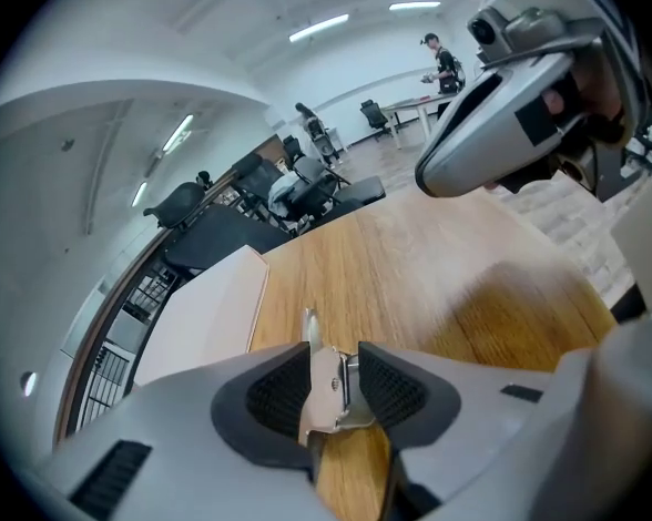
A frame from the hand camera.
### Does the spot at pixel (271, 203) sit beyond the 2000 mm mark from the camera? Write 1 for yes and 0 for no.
0

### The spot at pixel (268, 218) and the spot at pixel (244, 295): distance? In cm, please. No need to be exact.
187 cm

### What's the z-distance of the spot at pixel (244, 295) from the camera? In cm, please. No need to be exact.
22 cm

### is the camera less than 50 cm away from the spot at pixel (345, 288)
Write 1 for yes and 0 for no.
1

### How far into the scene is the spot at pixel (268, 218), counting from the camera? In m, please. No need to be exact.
1.92 m

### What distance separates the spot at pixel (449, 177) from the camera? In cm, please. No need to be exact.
7 cm

